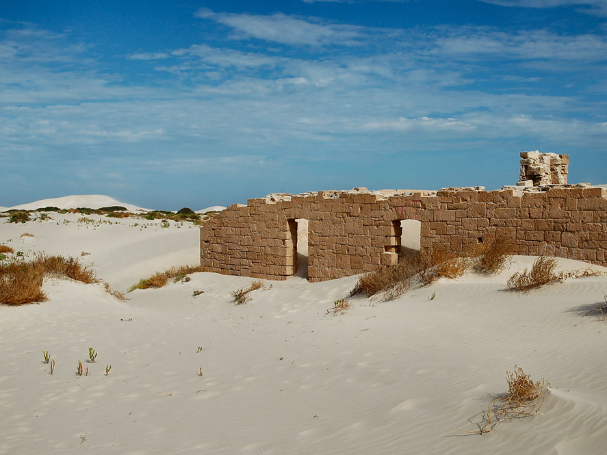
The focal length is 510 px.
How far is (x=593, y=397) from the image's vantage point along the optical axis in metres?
4.07

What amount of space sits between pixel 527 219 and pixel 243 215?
8.54 meters

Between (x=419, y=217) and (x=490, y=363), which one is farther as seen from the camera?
(x=419, y=217)

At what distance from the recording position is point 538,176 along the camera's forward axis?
14842 mm

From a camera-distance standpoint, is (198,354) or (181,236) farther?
(181,236)

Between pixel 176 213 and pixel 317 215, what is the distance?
3337cm

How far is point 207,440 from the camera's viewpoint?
449 centimetres

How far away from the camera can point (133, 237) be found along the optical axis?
27.2 meters

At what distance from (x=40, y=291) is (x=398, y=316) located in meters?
7.28

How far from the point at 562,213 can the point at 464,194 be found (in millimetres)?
2230

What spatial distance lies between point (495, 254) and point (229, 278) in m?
8.40

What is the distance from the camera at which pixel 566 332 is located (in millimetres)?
6476

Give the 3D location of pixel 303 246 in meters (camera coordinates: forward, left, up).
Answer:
(17.94, 0.00, -0.68)

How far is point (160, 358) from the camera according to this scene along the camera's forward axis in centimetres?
756

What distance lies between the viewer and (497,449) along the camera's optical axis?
3505 mm

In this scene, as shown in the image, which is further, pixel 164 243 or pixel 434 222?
pixel 164 243

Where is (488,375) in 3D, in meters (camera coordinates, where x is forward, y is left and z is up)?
(5.21, -1.91, -1.53)

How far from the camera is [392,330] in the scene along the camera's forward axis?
26.7ft

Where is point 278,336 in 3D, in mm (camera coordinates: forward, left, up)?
(8869, 444, -1922)

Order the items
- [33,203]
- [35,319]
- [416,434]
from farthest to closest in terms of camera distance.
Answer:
1. [33,203]
2. [35,319]
3. [416,434]

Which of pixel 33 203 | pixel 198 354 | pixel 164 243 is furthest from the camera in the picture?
pixel 33 203

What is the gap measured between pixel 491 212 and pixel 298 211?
18.3 feet

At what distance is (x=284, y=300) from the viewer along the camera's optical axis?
12.6m
